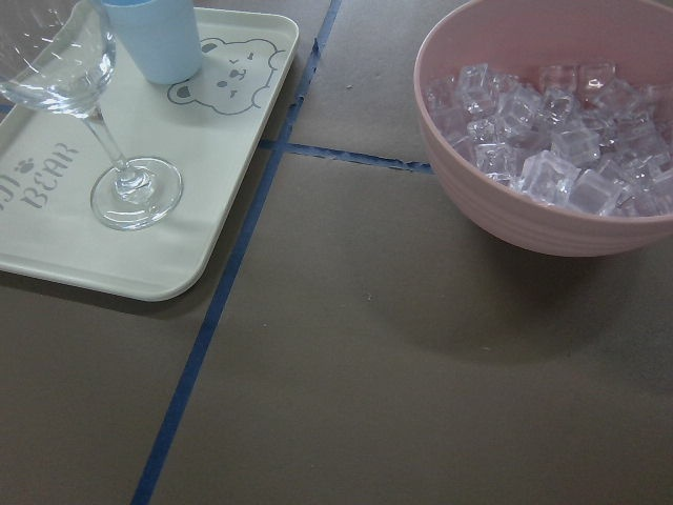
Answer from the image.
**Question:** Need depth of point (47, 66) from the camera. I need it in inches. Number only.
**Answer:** 10.5

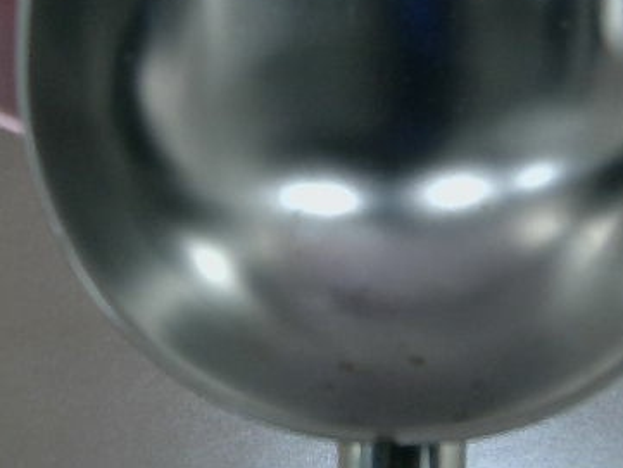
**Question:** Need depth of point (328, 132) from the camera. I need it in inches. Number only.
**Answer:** 4.0

